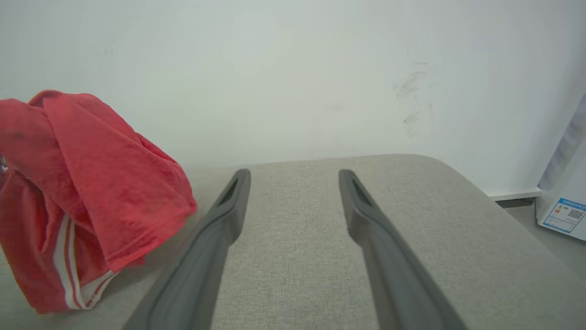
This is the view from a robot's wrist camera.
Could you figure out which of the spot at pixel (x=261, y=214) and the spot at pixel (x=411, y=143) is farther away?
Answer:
The spot at pixel (x=411, y=143)
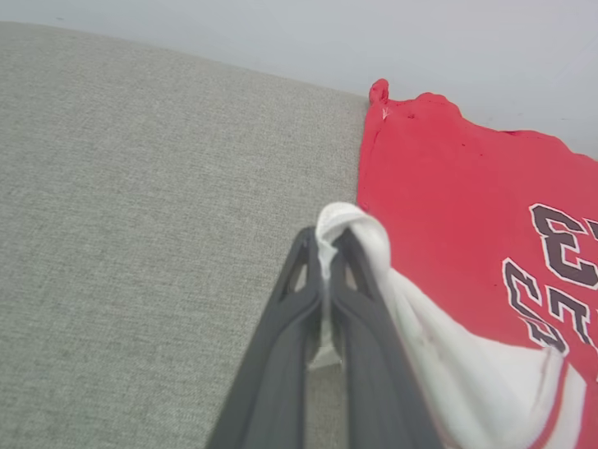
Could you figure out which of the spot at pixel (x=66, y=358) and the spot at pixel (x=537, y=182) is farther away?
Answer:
The spot at pixel (x=537, y=182)
